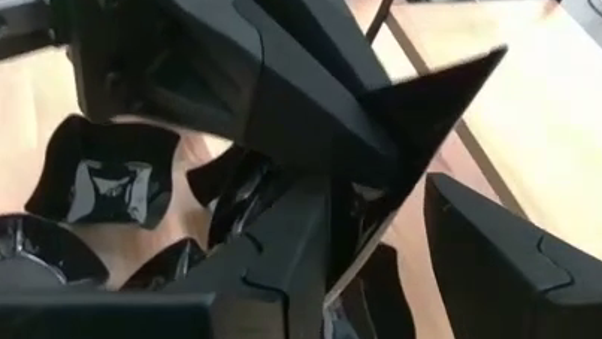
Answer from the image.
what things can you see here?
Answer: shiny black dishes, dark gripper parts, a wooden surface
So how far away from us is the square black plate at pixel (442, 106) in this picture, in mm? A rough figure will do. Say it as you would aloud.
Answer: Ninety-four millimetres.
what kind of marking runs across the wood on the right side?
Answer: a dark straight stripe
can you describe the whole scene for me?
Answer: a close-up view looks past big dark gripper parts toward a light wooden surface. several glossy black dishes with curved edges sit on it, mostly toward the left and bottom. the right side is brighter, with a dark line running across it.
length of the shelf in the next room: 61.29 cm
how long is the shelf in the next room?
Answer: the shelf in the next room is 61.29 cm long.
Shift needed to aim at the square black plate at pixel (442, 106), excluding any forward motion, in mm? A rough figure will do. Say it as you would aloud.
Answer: Right: eleven millimetres, then up: twenty-three millimetres.
